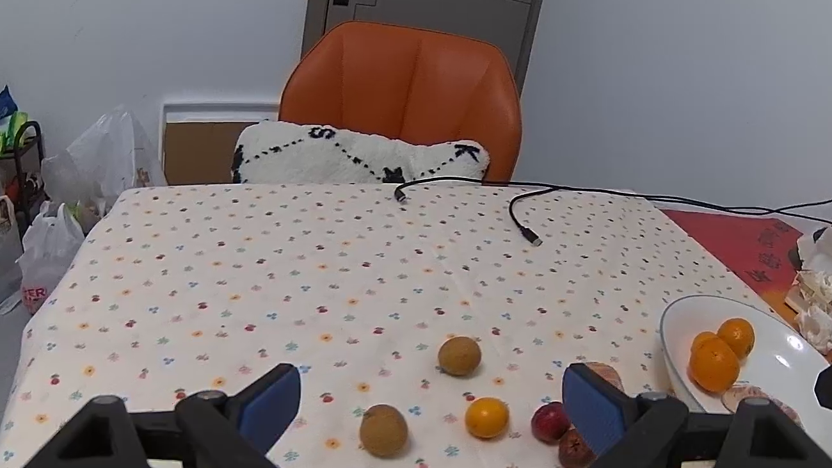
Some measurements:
A caption banner slides in from one edge of the photo. From which edge, top or bottom, must it come to cover the round orange @ (486, 417) before the small orange fruit @ (735, 331)?
A. bottom
B. top
A
Which direction should a lid resting on the round orange @ (486, 417) be shifted in the image to cover the small orange fruit @ (735, 331) instead, left or right?
A. right
B. left
A
Working right-to-left across the frame, which of the brown round fruit @ (461, 354) and the small orange fruit @ (735, 331) gets handled last, the brown round fruit @ (461, 354) or the small orange fruit @ (735, 331)?
A. the brown round fruit
B. the small orange fruit
A
